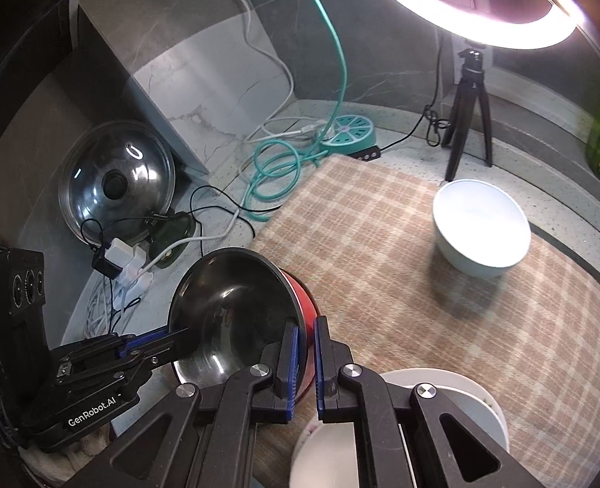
nearer of the checked mat at pixel (381,256) and the white bowl at pixel (482,228) ... The white bowl
point (294,211) range from camera ... 13.1 in
more remote of point (475,360) and point (349,211) ... Point (349,211)
distance the checked mat at pixel (381,256) to point (294,211) ... 5.5 in
farther from lens, point (352,372) or point (494,226) ... Point (494,226)
less depth (point (494,224) vs point (424,415)) ... Point (424,415)
d(the white bowl at pixel (482,228), point (494,224)) ... 0.7 in
